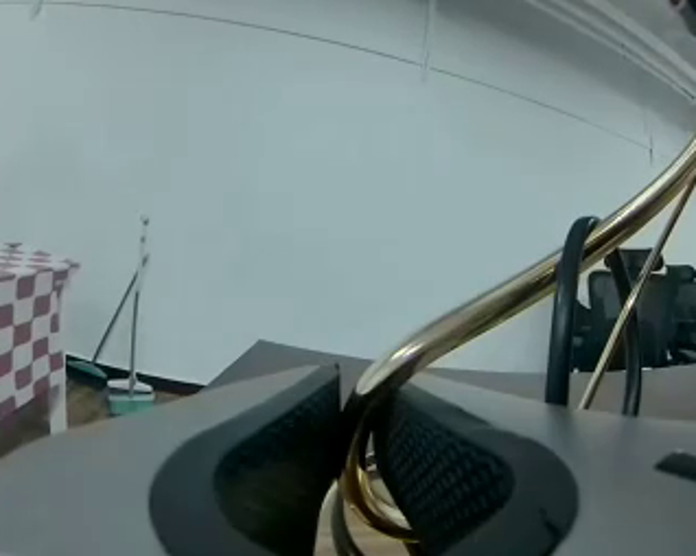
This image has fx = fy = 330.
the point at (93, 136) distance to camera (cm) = 143
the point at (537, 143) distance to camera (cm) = 195
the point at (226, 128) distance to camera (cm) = 157
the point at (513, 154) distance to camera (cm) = 192
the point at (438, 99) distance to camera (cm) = 177
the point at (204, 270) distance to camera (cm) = 168
